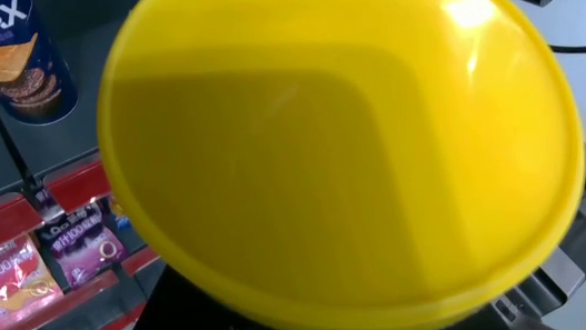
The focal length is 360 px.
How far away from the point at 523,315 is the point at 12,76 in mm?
601

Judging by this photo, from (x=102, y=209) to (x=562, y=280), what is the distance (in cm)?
76.1

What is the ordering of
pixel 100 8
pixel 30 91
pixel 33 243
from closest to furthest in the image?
pixel 30 91, pixel 100 8, pixel 33 243

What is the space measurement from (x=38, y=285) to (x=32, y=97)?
1.569 ft

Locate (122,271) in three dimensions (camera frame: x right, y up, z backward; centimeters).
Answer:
(-32.9, -20.7, -68.6)

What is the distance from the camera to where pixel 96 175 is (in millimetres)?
335

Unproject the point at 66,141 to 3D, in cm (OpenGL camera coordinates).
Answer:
(-21.0, 2.2, -32.9)

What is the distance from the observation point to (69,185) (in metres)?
0.324

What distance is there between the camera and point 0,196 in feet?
0.959

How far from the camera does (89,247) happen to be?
65.3 cm

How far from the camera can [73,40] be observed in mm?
378

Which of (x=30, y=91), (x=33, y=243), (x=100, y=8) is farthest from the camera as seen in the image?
(x=33, y=243)

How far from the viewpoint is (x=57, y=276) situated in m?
0.631

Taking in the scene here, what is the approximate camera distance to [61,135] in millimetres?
330

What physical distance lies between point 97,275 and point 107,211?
11.9cm

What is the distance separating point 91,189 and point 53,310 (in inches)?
17.51

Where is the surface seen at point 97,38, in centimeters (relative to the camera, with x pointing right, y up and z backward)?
(-20.9, 13.6, -38.5)

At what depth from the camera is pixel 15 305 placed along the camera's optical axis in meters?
0.600

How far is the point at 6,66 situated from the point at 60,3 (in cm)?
17.3

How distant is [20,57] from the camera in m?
0.262

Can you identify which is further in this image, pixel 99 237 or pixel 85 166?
pixel 99 237
